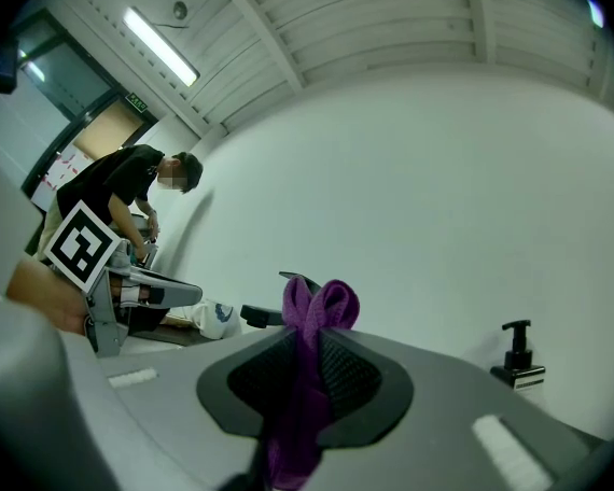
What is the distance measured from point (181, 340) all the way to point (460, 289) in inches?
21.77

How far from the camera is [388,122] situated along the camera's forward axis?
0.485 meters

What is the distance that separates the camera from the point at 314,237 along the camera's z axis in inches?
15.91

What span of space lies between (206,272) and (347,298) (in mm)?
602

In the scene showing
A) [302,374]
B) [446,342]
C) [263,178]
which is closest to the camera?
[302,374]

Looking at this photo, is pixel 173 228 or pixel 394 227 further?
pixel 173 228

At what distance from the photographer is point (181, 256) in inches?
28.80

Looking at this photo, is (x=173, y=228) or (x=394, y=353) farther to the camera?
(x=173, y=228)

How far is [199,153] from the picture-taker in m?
1.862

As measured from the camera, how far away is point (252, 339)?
0.081 m

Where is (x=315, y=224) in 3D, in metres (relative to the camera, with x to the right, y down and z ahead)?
(0.021, -0.055, 0.421)

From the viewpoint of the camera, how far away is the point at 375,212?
35.3 cm

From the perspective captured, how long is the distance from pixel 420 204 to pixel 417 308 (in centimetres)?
22.0

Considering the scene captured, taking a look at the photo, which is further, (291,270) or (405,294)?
(291,270)

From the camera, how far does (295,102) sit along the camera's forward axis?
1.156m

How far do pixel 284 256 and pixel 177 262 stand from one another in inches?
27.91

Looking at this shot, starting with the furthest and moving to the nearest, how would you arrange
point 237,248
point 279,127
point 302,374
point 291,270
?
point 279,127 > point 237,248 > point 291,270 > point 302,374

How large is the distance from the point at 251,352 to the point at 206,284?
57.9 centimetres

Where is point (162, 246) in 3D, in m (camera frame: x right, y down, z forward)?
(-1.097, 0.008, 1.002)

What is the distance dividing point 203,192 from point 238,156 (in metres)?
0.365

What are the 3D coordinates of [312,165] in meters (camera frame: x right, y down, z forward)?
(0.021, -0.290, 0.551)

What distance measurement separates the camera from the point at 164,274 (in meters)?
0.765

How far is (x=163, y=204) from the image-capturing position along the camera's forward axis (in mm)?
1386
